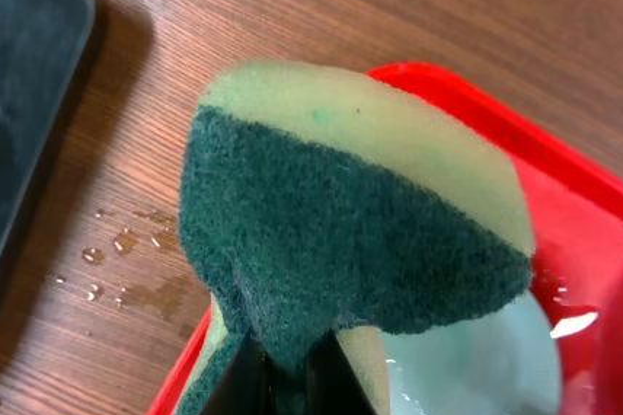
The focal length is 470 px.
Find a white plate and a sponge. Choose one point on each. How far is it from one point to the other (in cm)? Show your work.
White plate: at (473, 370), depth ~ 26.8 cm
Sponge: at (357, 235), depth ~ 8.1 cm
Offset in the image plane ~ 13.5 cm
Depth offset = 26.8 - 8.1 = 18.7 cm
Distance = sqrt(offset in the image plane**2 + depth offset**2) = sqrt(13.5**2 + 18.7**2) = 23.1 cm
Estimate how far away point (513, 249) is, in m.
0.09
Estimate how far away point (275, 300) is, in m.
0.08
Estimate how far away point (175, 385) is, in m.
0.26
